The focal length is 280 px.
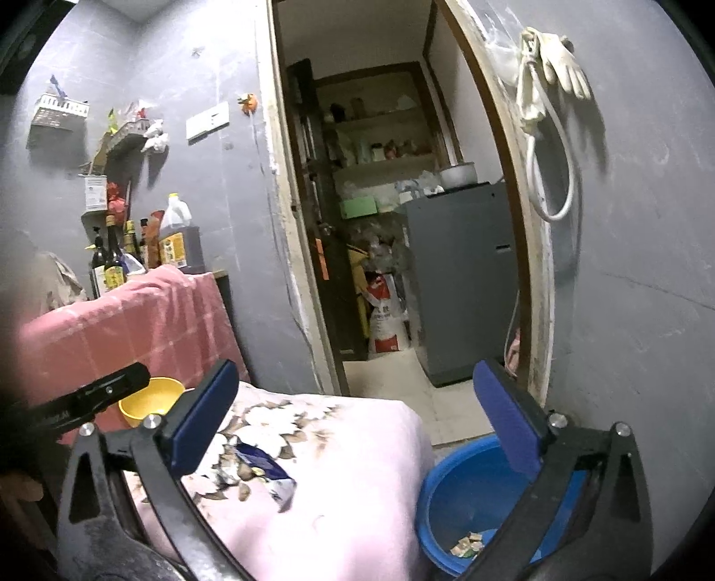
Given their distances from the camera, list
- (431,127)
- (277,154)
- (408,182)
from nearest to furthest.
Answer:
(277,154) → (431,127) → (408,182)

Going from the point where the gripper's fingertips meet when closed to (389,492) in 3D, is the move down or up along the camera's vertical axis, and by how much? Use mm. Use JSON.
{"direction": "down", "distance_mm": 171}

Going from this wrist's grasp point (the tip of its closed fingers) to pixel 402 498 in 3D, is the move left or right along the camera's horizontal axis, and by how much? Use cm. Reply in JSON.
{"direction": "right", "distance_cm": 4.9}

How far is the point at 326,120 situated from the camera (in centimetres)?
180.8

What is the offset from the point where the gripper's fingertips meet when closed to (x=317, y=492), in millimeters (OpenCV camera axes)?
(-37, 178, 93)

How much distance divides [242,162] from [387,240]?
106.5 cm

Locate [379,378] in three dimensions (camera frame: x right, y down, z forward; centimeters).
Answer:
(14.5, 50.0, 139.4)

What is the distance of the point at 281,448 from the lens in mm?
297

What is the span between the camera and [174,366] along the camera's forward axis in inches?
19.00

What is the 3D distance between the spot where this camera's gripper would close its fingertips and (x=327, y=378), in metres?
0.731

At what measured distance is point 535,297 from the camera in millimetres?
707

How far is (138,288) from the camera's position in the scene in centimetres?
43.3

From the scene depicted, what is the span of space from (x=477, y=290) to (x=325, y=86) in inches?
74.63

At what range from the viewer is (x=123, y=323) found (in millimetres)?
368

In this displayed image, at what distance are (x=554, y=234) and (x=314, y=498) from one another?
830 millimetres

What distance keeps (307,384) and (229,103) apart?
937mm

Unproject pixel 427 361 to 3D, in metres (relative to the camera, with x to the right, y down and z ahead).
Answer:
(0.334, 0.342, 1.151)

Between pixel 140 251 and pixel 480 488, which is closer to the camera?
pixel 480 488

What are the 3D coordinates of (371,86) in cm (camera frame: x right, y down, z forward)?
(14.9, -153.3, 173.2)

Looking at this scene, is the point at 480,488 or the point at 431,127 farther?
the point at 431,127

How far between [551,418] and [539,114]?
0.726m

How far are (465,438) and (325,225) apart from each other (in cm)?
126.7

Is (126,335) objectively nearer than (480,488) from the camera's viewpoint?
No

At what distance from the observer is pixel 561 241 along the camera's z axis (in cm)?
62.5

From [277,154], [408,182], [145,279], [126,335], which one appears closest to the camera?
[126,335]

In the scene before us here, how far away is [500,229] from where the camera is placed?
3.330ft

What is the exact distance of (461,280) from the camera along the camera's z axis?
1058mm
